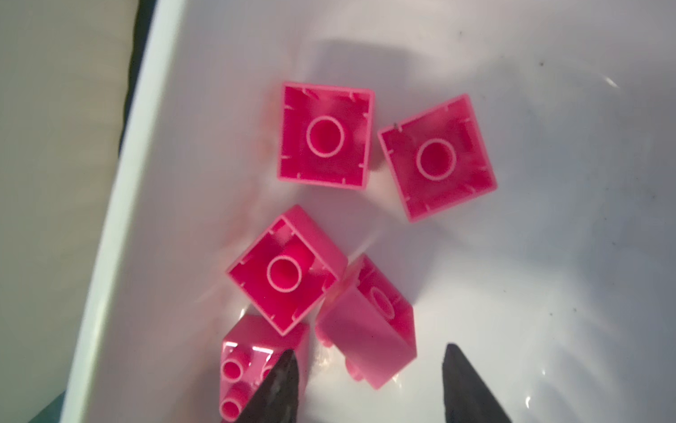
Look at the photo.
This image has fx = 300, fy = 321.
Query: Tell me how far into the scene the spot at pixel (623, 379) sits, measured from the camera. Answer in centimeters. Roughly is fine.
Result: Depth: 10 centimeters.
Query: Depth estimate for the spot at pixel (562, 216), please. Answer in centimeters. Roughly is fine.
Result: About 11 centimeters from the camera.
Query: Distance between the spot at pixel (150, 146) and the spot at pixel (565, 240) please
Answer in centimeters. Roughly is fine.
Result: Close to 14 centimeters.
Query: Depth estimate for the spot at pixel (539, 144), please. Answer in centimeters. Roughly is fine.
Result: It's roughly 11 centimeters from the lens.
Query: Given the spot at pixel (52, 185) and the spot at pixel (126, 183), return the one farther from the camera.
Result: the spot at pixel (52, 185)
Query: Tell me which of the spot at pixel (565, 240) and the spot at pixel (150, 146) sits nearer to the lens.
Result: The spot at pixel (150, 146) is closer to the camera.
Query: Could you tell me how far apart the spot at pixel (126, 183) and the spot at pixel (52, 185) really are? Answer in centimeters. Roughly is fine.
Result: Best guess: 7 centimeters.
